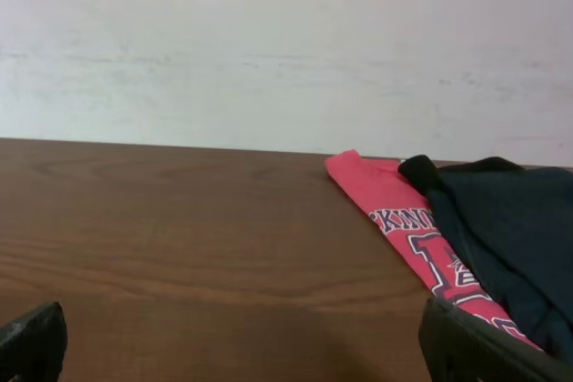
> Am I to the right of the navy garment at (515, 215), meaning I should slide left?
No.
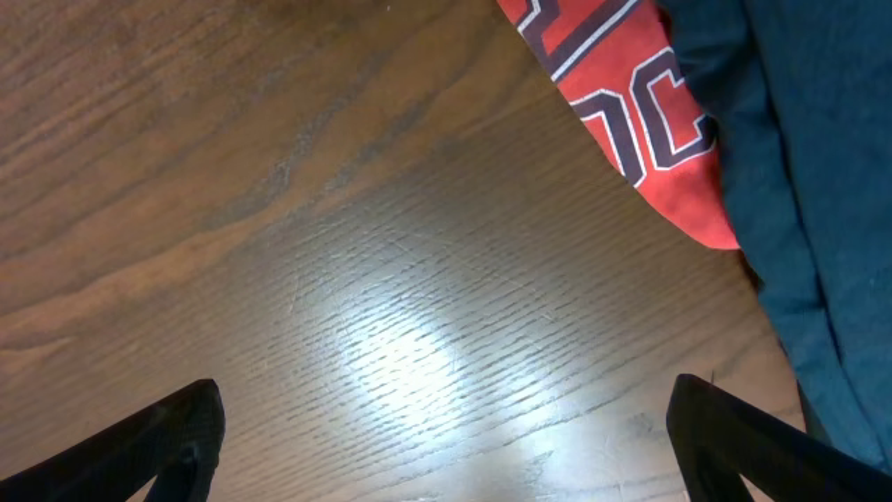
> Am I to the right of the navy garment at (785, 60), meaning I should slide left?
No.
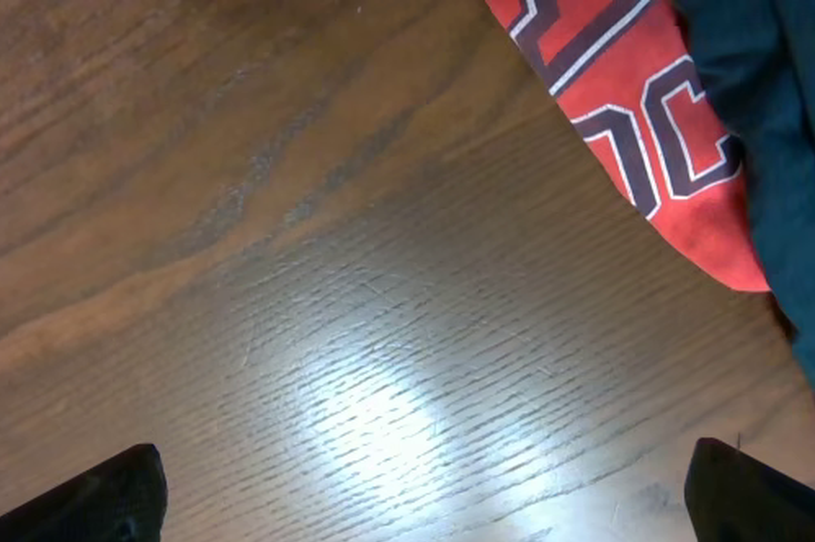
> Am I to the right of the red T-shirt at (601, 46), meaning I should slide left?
No.
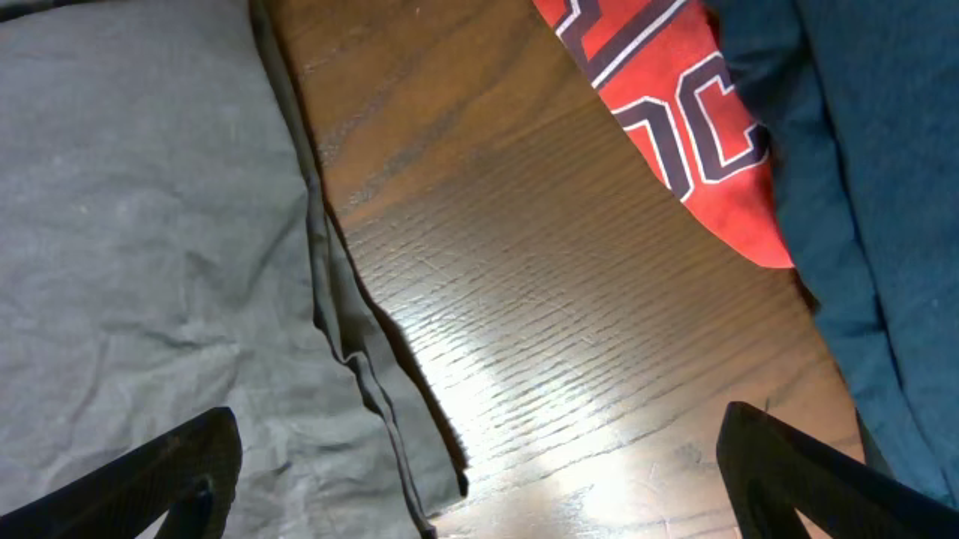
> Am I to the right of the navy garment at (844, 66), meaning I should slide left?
No.
